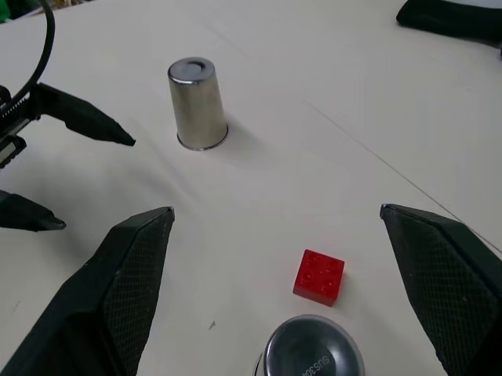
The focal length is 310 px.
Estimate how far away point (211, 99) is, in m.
0.297
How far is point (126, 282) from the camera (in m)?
0.066
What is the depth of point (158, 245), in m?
0.086
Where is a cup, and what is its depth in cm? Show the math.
Position in the image: (313, 351)
Opposite edges: (267, 345), (356, 345)
Apparent size = 356 - 267 = 89 px
Physical size ≈ 4.4 cm
Distance = focal length * physical size / apparent size = 310 * 4.4 / 89 = 15.3 cm
